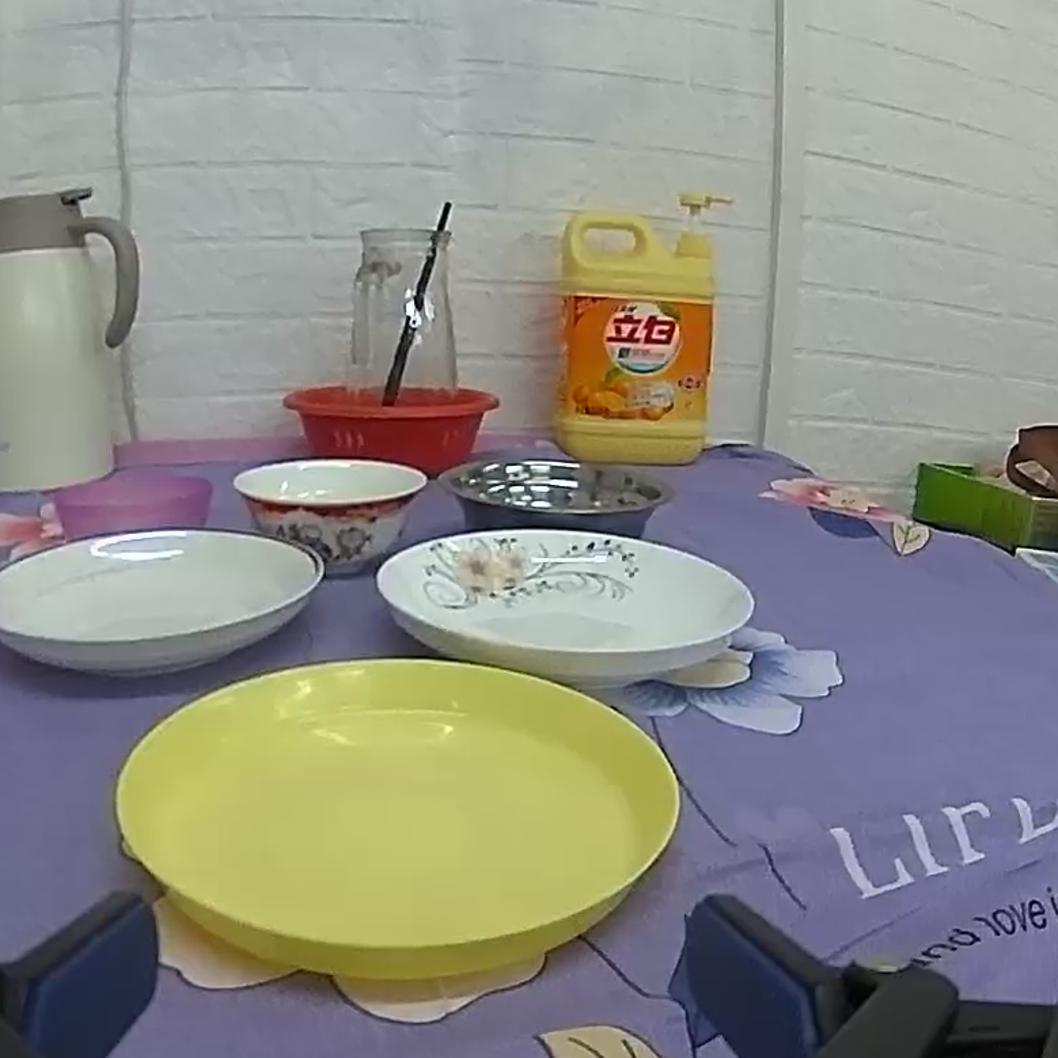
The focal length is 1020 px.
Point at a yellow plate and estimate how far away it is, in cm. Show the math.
Pixel: (341, 818)
Endpoints: (118, 819), (675, 819)
Size in the image = 675 - 118 = 557 px
True size ≈ 17.2 cm
Depth = focal length × true size / size in the image = 1020 × 17.2 / 557 = 31.5 cm
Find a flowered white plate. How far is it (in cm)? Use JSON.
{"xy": [590, 610], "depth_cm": 50.9}
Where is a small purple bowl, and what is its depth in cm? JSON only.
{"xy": [114, 511], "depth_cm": 54.3}
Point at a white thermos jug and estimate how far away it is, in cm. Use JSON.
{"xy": [40, 347], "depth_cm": 74.7}
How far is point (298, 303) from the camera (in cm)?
90.4
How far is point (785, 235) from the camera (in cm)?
95.9
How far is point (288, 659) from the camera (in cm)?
45.6
